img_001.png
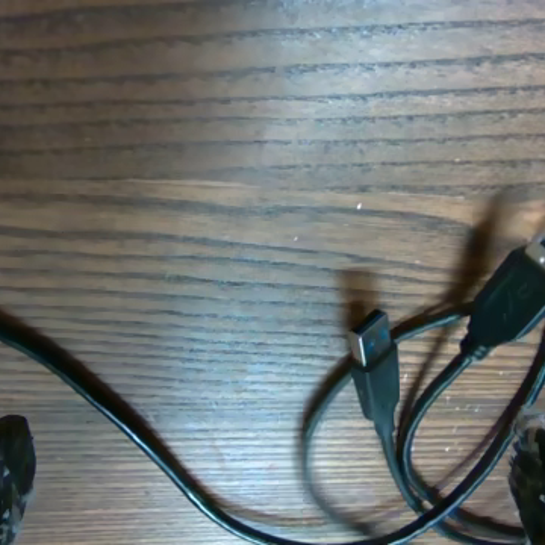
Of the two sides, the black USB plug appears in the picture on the right.
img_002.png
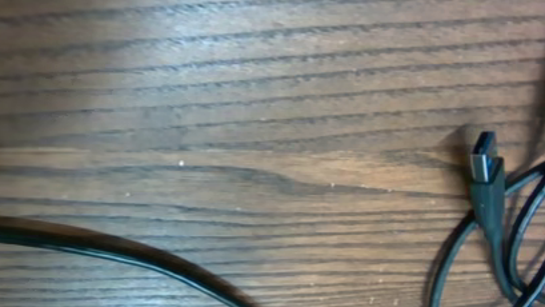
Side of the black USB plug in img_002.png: right.
